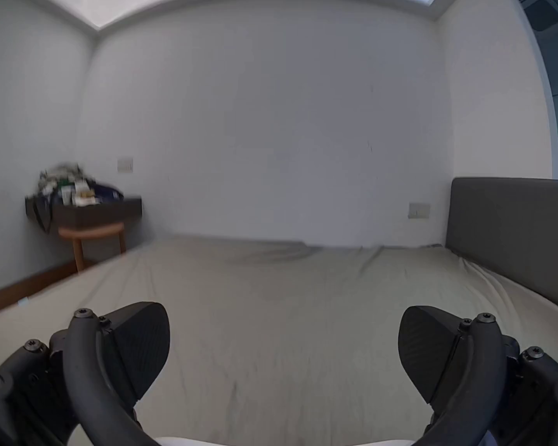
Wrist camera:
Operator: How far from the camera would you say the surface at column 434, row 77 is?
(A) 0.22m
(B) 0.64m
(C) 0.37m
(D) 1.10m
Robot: D
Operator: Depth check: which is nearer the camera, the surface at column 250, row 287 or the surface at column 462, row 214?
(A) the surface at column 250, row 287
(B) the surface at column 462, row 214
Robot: A
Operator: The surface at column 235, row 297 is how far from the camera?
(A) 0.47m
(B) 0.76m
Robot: B
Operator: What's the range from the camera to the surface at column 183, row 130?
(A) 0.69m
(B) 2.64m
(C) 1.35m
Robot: C
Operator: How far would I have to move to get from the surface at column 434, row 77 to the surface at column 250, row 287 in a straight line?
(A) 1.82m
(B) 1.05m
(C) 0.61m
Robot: A
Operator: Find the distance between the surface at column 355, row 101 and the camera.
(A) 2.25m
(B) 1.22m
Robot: B
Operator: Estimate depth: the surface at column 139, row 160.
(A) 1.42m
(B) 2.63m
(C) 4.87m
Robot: A
